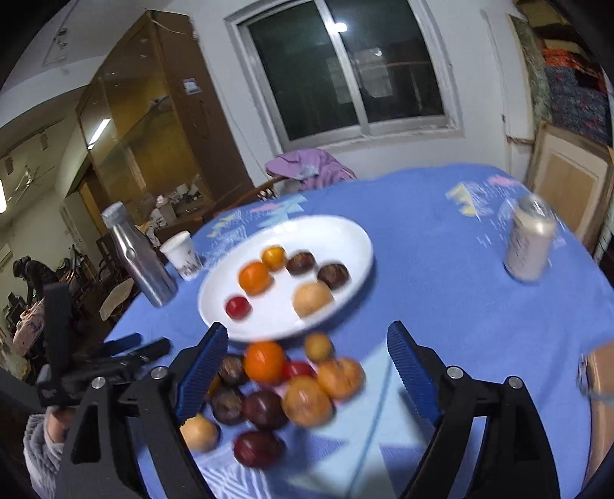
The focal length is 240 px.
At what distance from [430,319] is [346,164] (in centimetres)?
125.7

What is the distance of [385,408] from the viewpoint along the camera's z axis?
0.164m

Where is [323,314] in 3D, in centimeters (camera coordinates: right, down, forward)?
(1.5, 5.1, 22.7)

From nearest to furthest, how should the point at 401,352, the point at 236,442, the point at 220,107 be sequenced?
the point at 401,352
the point at 236,442
the point at 220,107

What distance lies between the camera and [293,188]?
1.444 m

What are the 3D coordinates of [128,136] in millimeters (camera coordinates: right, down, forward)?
(-1215, -848, 1076)

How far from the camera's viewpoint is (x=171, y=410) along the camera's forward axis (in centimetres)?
5.7

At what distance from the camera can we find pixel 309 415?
152mm

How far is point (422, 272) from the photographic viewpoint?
27.6 centimetres

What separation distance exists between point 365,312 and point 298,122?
4.810 ft

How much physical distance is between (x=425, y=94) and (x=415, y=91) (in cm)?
6.2

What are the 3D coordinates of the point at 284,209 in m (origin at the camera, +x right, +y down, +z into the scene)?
(-0.057, -0.126, 0.565)

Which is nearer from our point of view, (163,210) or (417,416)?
(417,416)

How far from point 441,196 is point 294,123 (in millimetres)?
1285

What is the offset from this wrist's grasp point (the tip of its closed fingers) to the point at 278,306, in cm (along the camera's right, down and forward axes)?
(-4.0, 2.1, 17.2)

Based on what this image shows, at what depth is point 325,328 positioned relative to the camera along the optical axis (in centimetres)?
25.6

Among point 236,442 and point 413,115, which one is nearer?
point 236,442

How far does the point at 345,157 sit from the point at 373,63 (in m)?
0.640

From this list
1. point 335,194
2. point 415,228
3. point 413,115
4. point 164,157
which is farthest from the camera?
point 164,157

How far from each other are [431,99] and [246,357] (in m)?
1.520

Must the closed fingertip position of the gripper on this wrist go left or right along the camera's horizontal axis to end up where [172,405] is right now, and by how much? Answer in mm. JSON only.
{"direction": "left", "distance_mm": 47}

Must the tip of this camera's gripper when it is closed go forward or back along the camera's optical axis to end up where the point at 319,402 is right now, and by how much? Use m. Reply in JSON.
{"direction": "forward", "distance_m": 0.029}

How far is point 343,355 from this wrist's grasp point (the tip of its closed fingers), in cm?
11.4

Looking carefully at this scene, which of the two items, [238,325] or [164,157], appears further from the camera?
[164,157]

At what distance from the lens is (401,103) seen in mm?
1080

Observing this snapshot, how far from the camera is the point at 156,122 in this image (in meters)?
1.151

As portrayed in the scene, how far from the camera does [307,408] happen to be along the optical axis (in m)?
0.154
